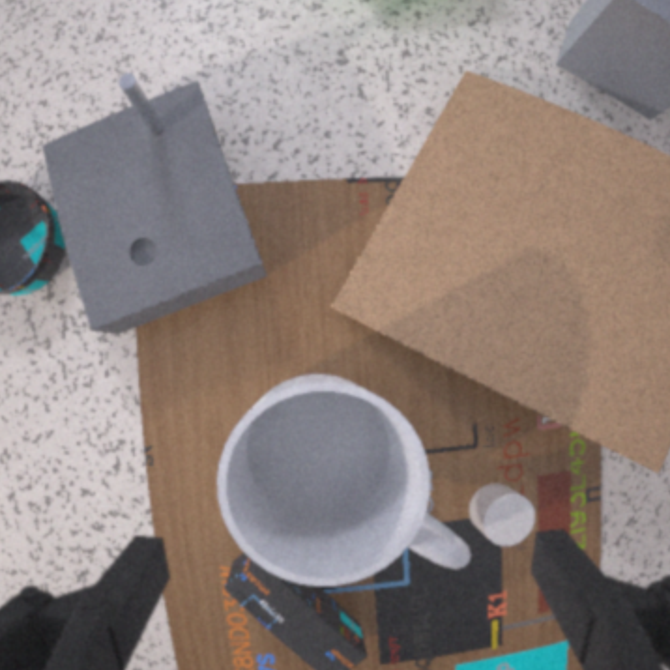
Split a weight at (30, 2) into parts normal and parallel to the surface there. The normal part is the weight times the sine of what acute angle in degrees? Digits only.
90
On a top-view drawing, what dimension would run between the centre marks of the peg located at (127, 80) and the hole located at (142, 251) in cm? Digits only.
6
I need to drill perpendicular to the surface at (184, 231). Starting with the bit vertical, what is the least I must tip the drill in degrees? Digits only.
0
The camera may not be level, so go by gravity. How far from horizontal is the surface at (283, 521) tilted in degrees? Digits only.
89
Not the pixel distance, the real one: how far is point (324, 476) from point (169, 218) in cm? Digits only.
14
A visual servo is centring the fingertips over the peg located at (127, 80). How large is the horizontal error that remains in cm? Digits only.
17
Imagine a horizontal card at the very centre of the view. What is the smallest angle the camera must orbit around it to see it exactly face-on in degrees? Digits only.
4
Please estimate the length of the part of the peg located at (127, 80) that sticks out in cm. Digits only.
5
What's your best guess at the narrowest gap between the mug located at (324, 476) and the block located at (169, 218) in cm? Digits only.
5
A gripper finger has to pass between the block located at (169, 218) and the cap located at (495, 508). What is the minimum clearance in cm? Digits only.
15
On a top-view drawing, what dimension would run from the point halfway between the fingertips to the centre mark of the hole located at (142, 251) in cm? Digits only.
12
